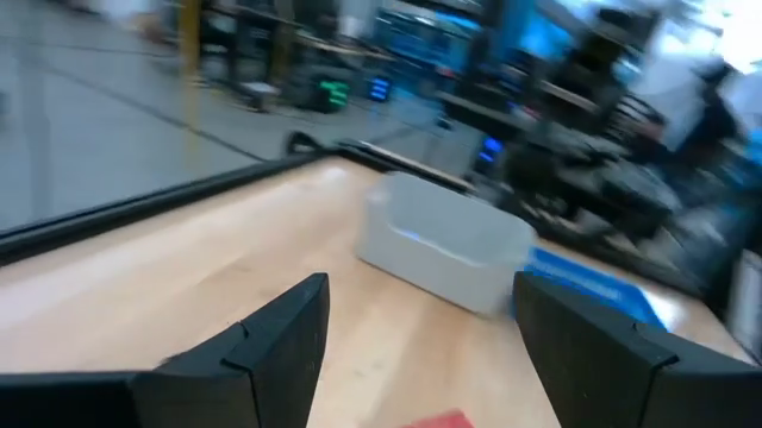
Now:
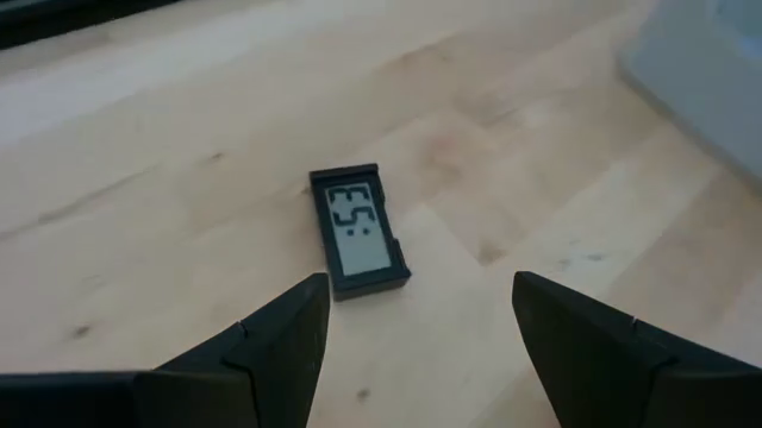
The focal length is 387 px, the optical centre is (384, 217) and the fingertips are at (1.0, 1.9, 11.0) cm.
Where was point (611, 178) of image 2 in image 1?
[372, 315]
